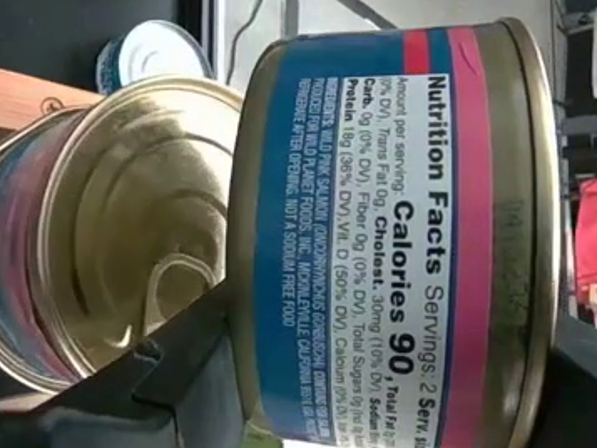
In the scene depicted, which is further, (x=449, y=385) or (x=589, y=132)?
(x=589, y=132)

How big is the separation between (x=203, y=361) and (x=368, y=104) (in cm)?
4.3

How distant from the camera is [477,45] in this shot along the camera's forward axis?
82 millimetres

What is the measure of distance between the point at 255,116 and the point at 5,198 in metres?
0.087

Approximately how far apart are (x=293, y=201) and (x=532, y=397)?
0.043 metres

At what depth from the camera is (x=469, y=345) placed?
7.4 cm

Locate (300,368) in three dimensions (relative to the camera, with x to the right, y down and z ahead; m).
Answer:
(0.000, 0.021, 0.081)

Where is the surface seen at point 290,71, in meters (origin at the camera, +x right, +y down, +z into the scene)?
(-0.001, -0.024, 0.085)

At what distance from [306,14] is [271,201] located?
2075mm

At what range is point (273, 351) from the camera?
0.081m

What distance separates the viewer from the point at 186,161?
0.136 m

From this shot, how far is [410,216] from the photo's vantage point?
0.074 meters

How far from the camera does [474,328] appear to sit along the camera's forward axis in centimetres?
7.3

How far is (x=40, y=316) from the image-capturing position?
0.124 metres

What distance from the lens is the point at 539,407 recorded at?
0.246 feet

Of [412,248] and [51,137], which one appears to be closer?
[412,248]

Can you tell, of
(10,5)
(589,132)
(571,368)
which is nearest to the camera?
(571,368)
